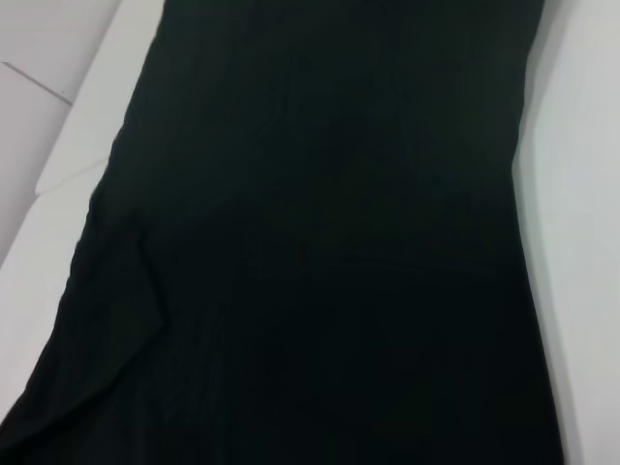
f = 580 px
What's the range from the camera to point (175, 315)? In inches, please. The depth of point (175, 315) is 16.3 in.
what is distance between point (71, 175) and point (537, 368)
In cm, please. Point (71, 175) and point (537, 368) sit about 69.7 cm from each other.
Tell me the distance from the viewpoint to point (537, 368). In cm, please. Looking through the camera, point (537, 368) is about 23.0 cm away.
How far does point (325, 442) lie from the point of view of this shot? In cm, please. The z-distance from the camera to point (325, 442) is 27.9 cm.
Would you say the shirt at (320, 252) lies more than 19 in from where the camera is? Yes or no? no
